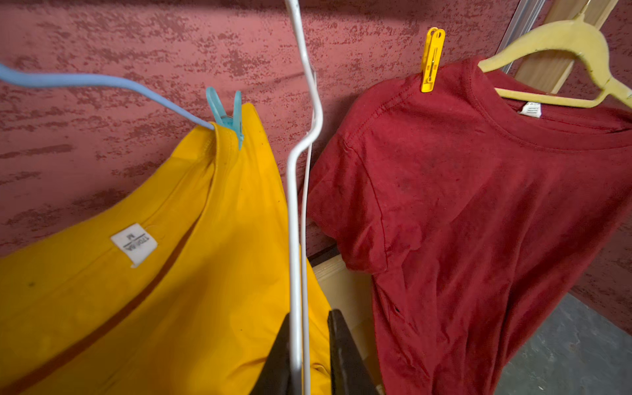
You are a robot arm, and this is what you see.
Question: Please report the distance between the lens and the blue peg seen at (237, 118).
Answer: Approximately 190 millimetres.

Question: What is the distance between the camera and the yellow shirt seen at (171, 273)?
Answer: I'd estimate 134 millimetres.

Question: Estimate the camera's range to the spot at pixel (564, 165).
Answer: Its depth is about 287 millimetres.

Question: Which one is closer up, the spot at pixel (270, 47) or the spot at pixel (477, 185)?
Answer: Pretty sure it's the spot at pixel (270, 47).

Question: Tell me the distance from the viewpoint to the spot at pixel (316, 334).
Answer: I'd say 327 millimetres.

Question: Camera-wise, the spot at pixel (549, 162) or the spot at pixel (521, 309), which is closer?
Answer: That would be the spot at pixel (549, 162).

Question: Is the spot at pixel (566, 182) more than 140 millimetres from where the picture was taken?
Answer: Yes

